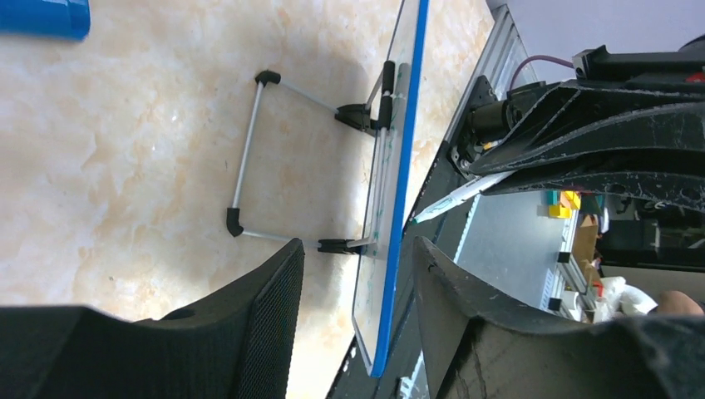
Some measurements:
> Where along the depth axis is the surface at 459,199, counting from the camera? Measure in mm. Tell me briefly.
Roughly 236 mm from the viewpoint.
> From this vantage point, how far off is the surface at 19,103? Measure in mm. Tell me briefly.
I'd say 222 mm.
> distance camera the surface at 96,125
Measure in mm. Tell me briefly.
The camera is 249 mm from the surface at 96,125.
